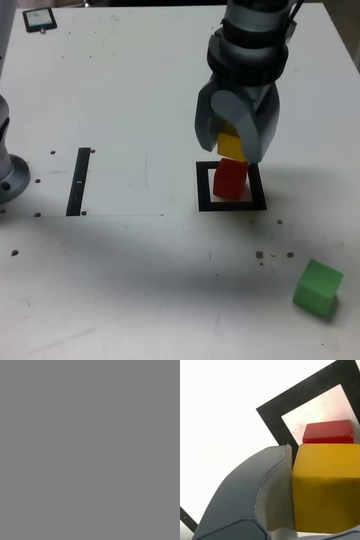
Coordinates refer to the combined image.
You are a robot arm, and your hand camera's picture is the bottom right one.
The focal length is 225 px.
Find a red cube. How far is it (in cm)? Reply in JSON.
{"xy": [328, 433], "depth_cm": 18.2}
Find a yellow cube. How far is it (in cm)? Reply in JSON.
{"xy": [330, 487], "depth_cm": 11.0}
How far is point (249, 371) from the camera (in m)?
0.20
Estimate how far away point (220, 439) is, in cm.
23.8
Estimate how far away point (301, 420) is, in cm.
21.3
